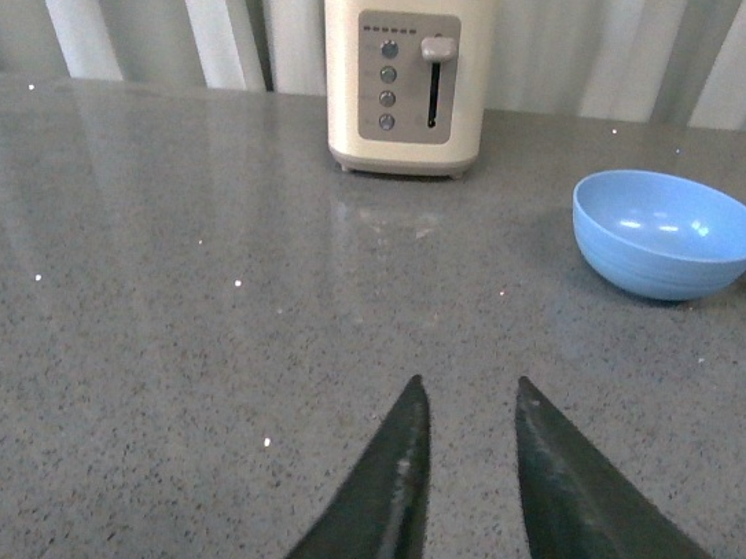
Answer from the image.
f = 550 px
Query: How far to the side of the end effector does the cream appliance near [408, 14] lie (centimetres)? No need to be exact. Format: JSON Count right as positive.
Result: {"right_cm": -1}
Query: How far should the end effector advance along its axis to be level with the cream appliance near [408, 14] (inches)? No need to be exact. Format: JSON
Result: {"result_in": 16}
